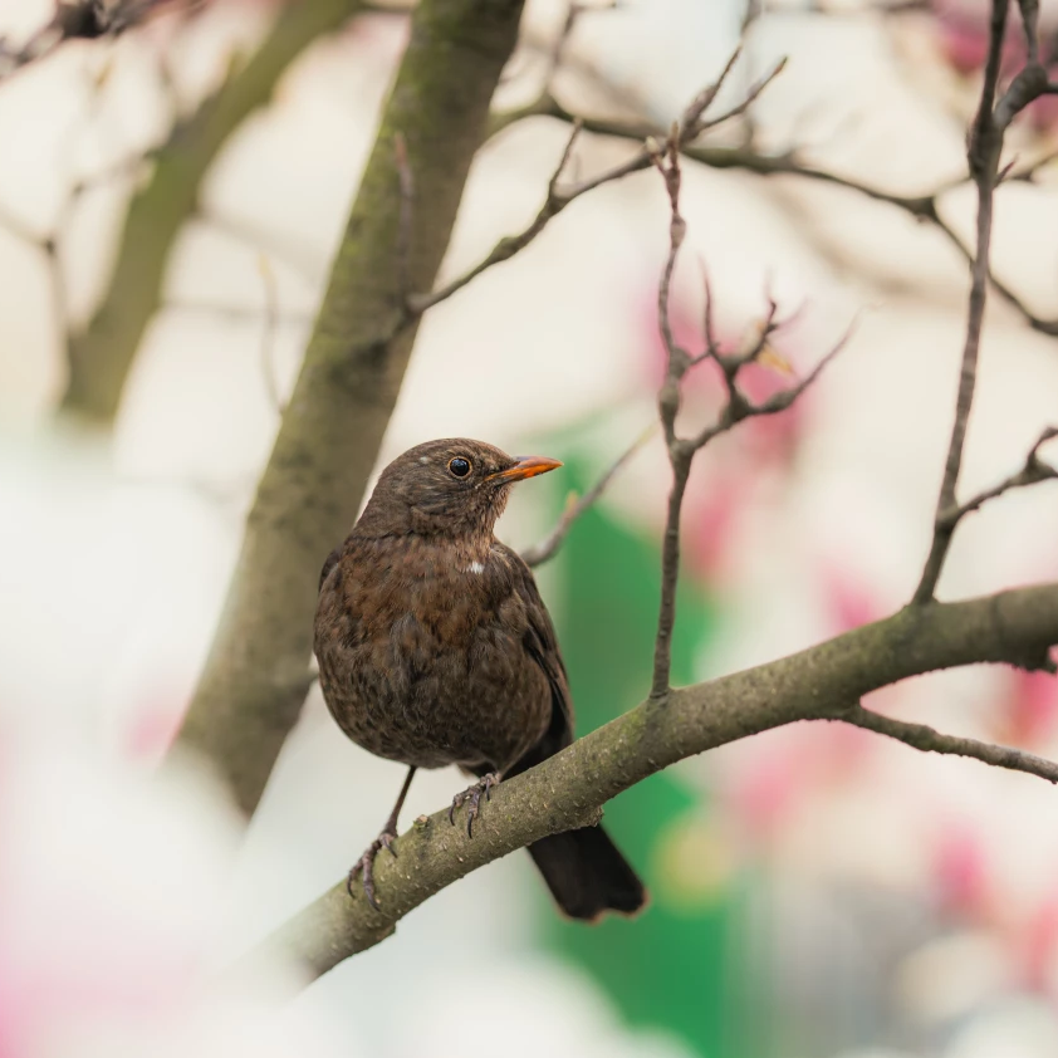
(1) Which is nearer to the camera, would you say: the thin twig at [729, 407] or the brown bird at [456, 654]?
Solution: thin twig
(2) In the real world, how wide is the brown bird at [456, 654]? Report lengths in centimeters. Leave out the unit.
Solution: 12.0
(3) Need the thin twig at [729, 407]'s length. Report lengths in centimeters. Leave out the unit.
Solution: 22.2
(4) Measure how far the brown bird at [456, 654] and the thin twig at [729, 407] are from each other. Report lengths in centimeters. Leave out the unit.
Solution: 34.0
